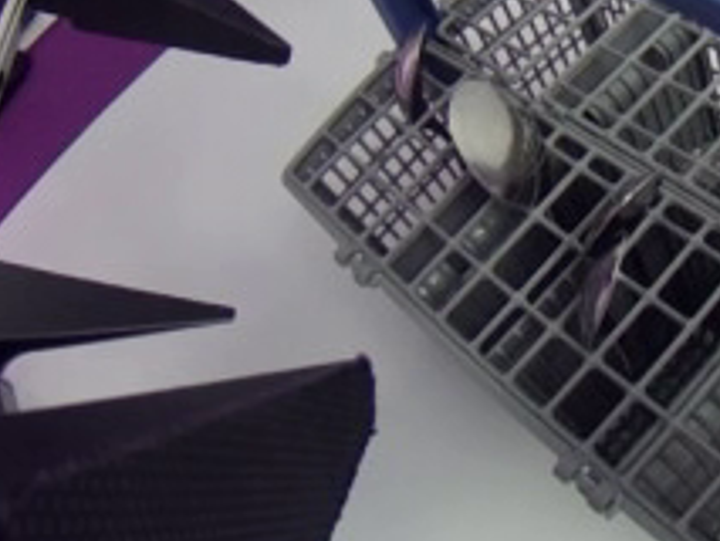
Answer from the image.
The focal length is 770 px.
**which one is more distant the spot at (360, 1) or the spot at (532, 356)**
the spot at (360, 1)

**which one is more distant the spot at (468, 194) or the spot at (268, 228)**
the spot at (268, 228)

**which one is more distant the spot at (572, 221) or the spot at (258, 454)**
the spot at (572, 221)

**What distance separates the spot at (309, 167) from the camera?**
about 27.3 cm

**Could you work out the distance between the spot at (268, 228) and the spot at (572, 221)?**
about 26.1 cm

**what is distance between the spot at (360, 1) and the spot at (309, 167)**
about 28.2 cm

